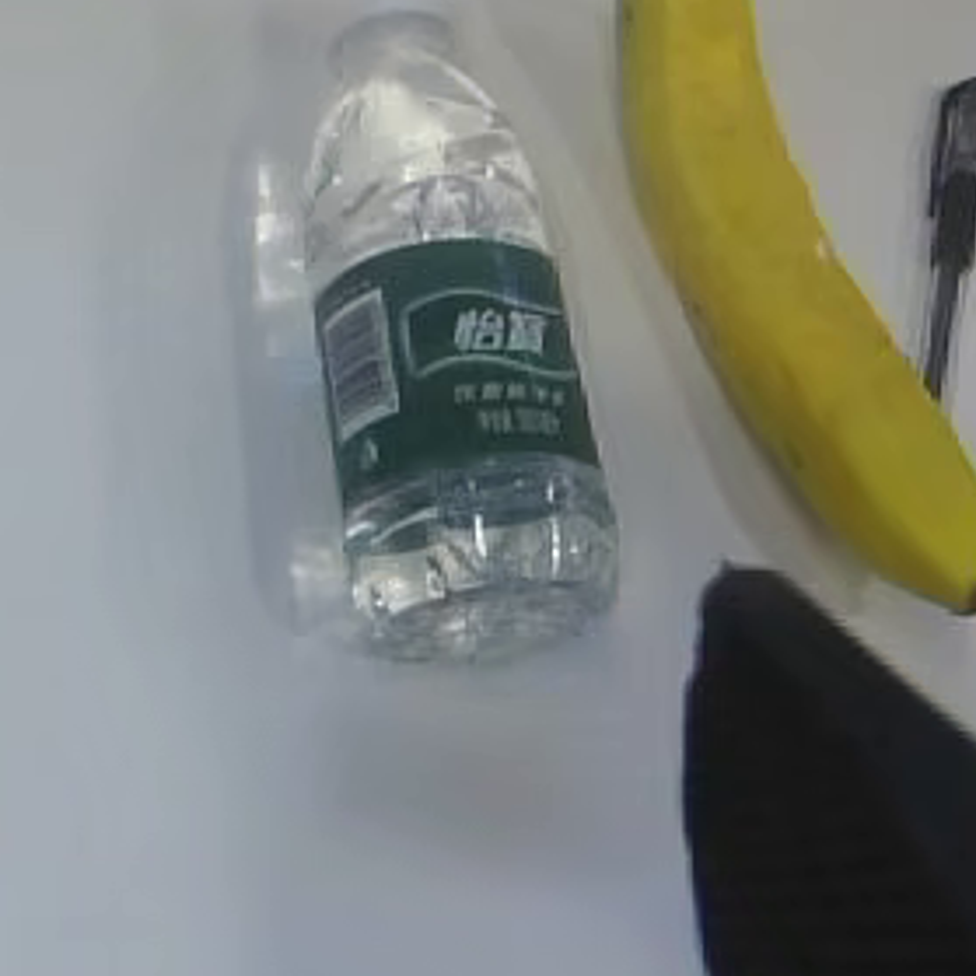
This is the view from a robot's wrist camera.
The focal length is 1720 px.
Sweeping your eyes left to right across the picture, which one do you see second, the banana or the bottle at x=477, y=512?

the banana

If the banana were pushed sideways toward the image's nearest edge, would it go left or right?

right

